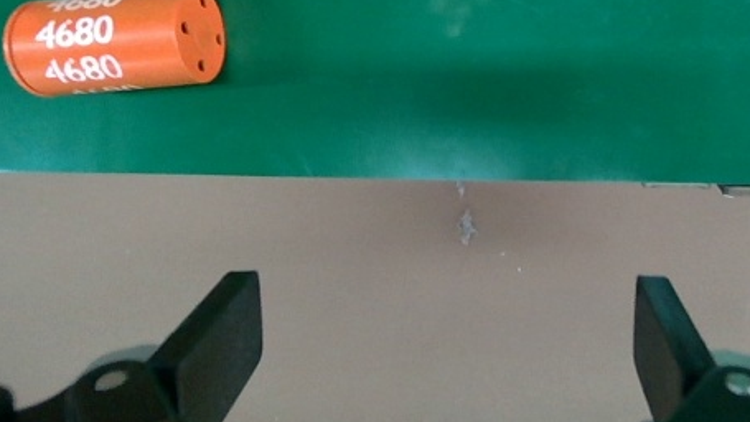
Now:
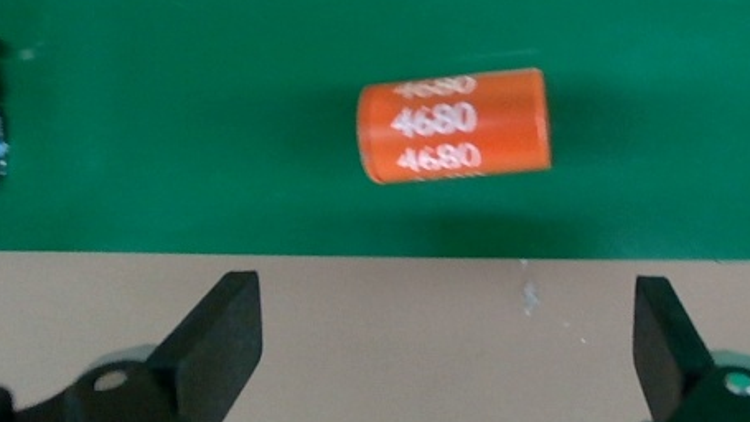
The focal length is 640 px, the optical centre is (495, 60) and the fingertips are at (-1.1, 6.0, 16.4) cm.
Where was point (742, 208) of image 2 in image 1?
[668, 131]
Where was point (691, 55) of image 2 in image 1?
out of view
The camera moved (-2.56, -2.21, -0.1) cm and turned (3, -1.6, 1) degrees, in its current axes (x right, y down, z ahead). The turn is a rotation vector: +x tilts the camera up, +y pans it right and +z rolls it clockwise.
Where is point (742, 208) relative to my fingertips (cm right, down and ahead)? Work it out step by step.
In image 1: (668, 131)
Lens distortion: small
Corrected for the turn = (668, 131) rotated by (-3, 1.6, -1) degrees = (690, 163)
Parallax in x = 690 - 742 = -52 px
Pixels from centre = 690 - 495 = 195 px
Depth = (focal length * move right - pixels from centre * move ahead) / parallax = (640 * (-2.56) - 195 * (-0.1)) / (-52) = (-1638.4 - (-19.5)) / (-52) = -1618.9 / (-52) = 31.1 cm
Right of the camera = (x - centre x) * depth / focal length = (742 - 495) * 31.1 / 640 = 12.0 cm
Down from the camera = (y - centre y) * depth / focal length = (208 - 60) * 31.1 / 640 = 7.2 cm
Offset = (right, down, depth) - fingertips = (12.0, 7.2, 31.1) - (-1.1, 6.0, 16.4) = (13.1, 1.2, 14.7) cm
Is that point where the fingertips would close? no
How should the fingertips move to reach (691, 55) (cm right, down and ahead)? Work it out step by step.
In image 1: out of view, so can't triangulate
Estimated depth ≈ 29.8 cm
Right of the camera = (x - centre x) * depth / focal length = (691 - 495) * 29.8 / 640 = 9.1 cm
Down from the camera = (y - centre y) * depth / focal length = (55 - 60) * 29.8 / 640 = -0.2 cm
Offset = (right, down, depth) - fingertips = (9.1, -0.2, 29.8) - (-1.1, 6.0, 16.4) = (10.2, -6.2, 13.4) cm
Is that point where the fingertips would close? no
